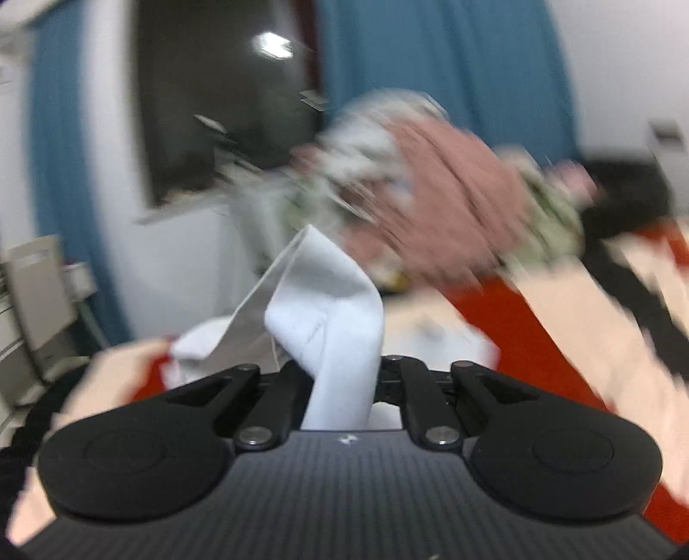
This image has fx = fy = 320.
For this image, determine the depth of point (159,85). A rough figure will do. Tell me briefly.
Around 4 feet.
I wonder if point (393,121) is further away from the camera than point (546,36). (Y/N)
N.
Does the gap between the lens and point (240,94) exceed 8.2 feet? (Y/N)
N.
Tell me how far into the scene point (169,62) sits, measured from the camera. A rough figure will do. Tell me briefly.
The camera is 4 feet from point (169,62).
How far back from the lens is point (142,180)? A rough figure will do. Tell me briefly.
I'd estimate 4 feet.
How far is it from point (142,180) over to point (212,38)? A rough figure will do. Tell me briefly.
Approximately 3 feet.
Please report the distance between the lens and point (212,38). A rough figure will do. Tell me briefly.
I'd say 4 feet.
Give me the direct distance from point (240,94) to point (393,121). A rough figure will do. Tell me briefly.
My estimate is 3 feet.
